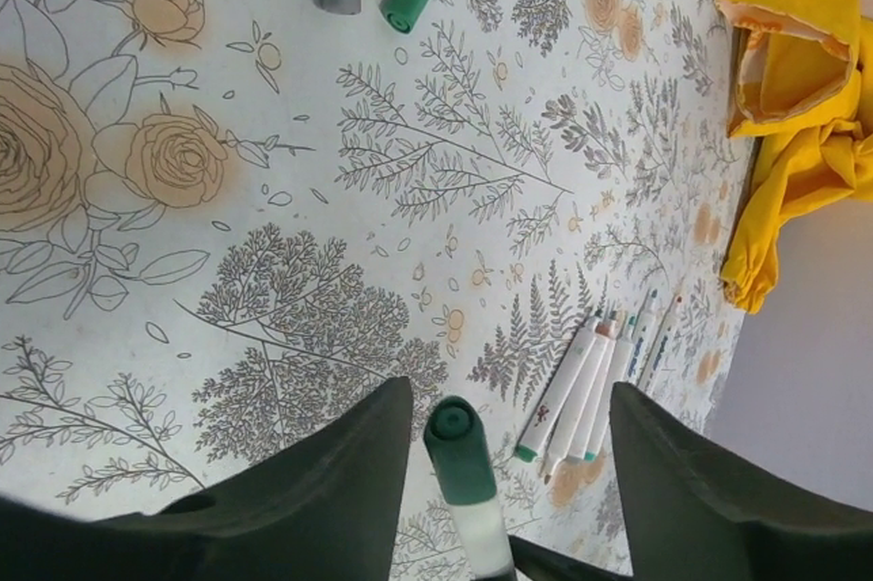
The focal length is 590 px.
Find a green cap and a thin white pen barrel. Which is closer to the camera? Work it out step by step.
Green cap: at (454, 432), depth ≈ 11.9 cm
Thin white pen barrel: at (478, 517), depth ≈ 14.3 cm
Comparison: 11.9 < 14.3
Closer to the camera: green cap
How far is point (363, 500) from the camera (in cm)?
10.1
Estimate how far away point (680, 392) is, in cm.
59.8
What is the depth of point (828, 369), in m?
0.720
